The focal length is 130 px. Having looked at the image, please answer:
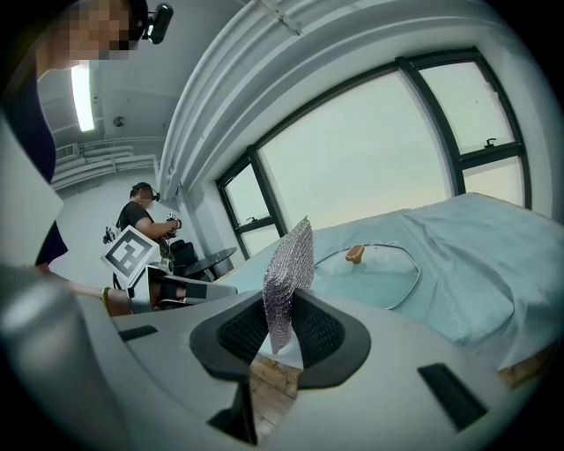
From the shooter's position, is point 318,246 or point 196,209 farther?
point 196,209

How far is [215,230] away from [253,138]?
4.698 ft

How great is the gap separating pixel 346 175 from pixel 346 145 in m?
0.253

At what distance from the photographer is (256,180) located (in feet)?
5.296

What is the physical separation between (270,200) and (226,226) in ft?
3.306

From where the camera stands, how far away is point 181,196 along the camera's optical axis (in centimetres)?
214.7

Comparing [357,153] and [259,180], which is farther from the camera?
[259,180]

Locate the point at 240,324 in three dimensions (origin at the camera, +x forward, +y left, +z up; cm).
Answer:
(6.5, 2.3, -5.8)

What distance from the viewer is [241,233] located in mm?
2145

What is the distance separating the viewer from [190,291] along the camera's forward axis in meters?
0.140

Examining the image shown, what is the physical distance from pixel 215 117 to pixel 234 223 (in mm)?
1521

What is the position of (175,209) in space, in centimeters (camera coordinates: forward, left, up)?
(228.6, 211.8, 32.4)

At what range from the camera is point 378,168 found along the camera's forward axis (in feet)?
2.816

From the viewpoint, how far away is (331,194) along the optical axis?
3.802 feet

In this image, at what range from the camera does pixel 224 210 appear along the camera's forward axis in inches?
81.75

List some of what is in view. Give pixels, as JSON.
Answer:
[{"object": "limp silvery mesh scouring cloth", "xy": [288, 273]}]

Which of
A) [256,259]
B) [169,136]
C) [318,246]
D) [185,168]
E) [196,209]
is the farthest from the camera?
[196,209]

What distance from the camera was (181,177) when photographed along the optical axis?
1.749m
